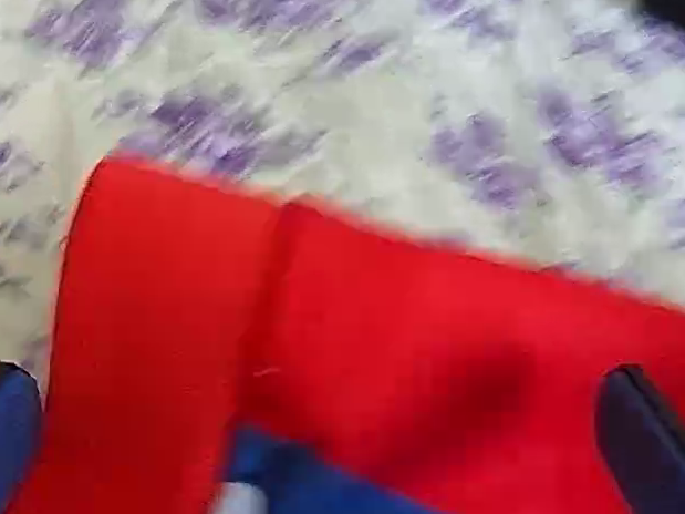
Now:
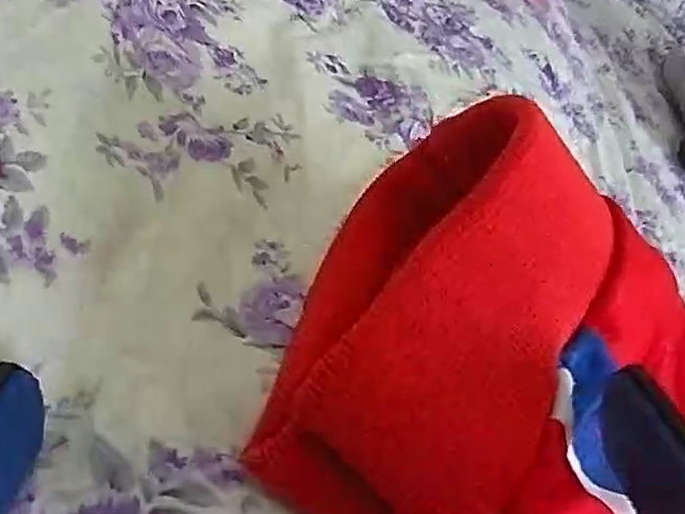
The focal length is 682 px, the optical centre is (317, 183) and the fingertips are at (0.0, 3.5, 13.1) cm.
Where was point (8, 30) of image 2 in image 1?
out of view
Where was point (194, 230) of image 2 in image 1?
out of view
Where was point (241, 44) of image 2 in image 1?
[20, 130]
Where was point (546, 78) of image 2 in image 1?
out of view
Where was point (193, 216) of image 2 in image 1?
out of view
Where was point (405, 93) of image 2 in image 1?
[214, 101]
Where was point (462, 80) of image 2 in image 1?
[298, 50]
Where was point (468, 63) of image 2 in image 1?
[310, 24]
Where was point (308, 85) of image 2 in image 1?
[86, 148]
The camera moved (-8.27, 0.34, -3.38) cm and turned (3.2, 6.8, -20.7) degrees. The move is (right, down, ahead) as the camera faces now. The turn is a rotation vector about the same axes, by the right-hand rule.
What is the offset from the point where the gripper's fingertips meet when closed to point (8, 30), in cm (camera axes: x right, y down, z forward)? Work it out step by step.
Match in image 1: out of view, so can't triangulate
Estimated depth ≈ 15.2 cm
Right of the camera ≈ -7.6 cm
Down from the camera ≈ -3.7 cm
From the fingertips = (right, down, depth) − fingertips = (-7.6, -3.7, 15.2) − (0.0, 3.5, 13.1) = (-7.6, -7.2, 2.1) cm
Would closing now pinch that exact spot? no
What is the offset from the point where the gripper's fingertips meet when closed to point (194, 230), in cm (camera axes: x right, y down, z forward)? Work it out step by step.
Match in image 1: out of view, so can't triangulate
Estimated depth ≈ 15.1 cm
Right of the camera = (x − centre x) × depth / focal length = (194 − 317) × 15.1 / 682 = -2.7 cm
Down from the camera = (y − centre y) × depth / focal length = (230 − 183) × 15.1 / 682 = 1.0 cm
From the fingertips = (right, down, depth) − fingertips = (-2.7, 1.0, 15.1) − (0.0, 3.5, 13.1) = (-2.7, -2.5, 2.0) cm
Would closing now pinch that exact spot? no
